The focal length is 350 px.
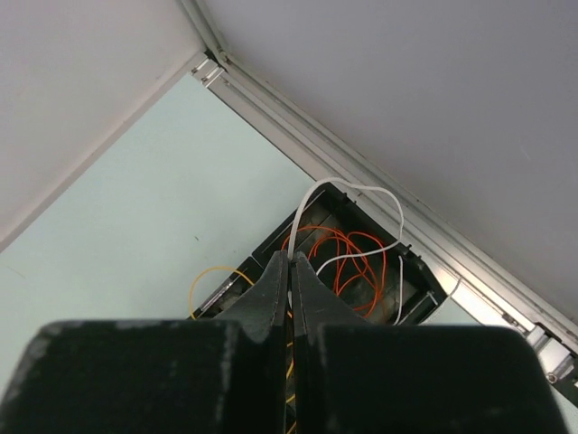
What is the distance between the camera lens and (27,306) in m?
0.527

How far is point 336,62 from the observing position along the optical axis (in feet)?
1.240

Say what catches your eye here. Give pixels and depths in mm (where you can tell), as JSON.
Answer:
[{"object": "thin pale cable", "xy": [359, 187]}, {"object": "metal rail", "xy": [380, 181], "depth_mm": 505}, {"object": "red cables", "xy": [359, 268]}]

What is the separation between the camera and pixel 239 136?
53.8 cm

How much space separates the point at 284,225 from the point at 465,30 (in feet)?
0.801

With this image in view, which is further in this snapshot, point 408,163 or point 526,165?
point 408,163

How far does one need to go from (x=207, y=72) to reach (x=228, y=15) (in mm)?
131

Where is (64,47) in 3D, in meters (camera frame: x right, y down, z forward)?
(-0.300, -0.227, 0.472)

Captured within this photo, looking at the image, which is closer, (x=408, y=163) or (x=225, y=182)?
(x=408, y=163)

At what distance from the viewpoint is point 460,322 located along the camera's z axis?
398 mm

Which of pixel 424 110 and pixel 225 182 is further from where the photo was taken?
pixel 225 182

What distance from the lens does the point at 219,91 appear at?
592 mm

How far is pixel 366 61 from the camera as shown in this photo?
33.6 centimetres

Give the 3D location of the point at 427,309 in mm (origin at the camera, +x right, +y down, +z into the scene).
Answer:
(150, 100, 373)

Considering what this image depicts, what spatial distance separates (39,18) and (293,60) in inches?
12.42

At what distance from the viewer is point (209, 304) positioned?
383 millimetres

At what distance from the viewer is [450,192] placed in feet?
1.318

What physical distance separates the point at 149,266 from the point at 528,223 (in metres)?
0.467
